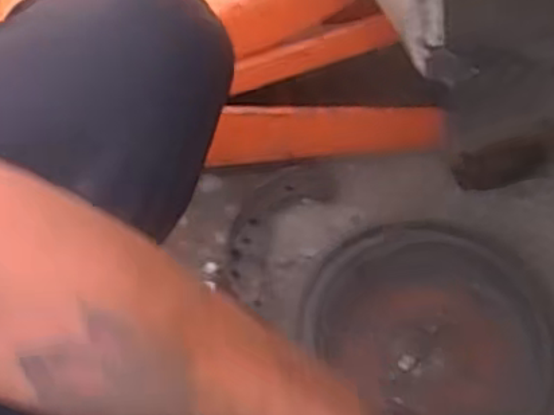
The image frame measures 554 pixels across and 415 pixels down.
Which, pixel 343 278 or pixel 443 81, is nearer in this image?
pixel 443 81

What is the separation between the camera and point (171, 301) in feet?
1.034

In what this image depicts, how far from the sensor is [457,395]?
0.736 metres

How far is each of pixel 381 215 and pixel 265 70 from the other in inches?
8.45

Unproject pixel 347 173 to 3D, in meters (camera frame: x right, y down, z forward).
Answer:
(0.071, -0.034, 0.833)

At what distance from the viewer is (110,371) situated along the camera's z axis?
0.991 feet

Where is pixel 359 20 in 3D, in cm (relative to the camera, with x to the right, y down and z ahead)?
(6.8, -15.7, 68.4)

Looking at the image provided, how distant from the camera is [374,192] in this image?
83.7cm

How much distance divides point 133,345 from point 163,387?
1.04 inches

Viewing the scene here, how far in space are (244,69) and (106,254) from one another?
0.440 meters

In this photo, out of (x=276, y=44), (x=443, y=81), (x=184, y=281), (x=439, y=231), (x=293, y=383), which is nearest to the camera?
(x=184, y=281)

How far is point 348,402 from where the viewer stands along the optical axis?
394mm

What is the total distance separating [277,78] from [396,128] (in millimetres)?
129

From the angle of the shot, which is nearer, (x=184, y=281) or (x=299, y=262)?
(x=184, y=281)

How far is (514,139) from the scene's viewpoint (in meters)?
0.777

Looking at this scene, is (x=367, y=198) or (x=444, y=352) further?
(x=367, y=198)

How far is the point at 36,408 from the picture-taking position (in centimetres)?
30.6

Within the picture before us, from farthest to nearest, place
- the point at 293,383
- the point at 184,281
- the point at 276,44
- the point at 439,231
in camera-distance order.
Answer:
the point at 439,231 > the point at 276,44 > the point at 293,383 > the point at 184,281

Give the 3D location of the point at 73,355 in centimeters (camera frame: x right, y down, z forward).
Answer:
(-7.5, 5.5, 28.7)

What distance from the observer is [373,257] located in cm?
76.2

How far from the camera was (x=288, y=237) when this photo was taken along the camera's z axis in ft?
2.672

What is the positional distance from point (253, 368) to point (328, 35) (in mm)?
411

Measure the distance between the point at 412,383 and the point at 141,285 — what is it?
487 millimetres
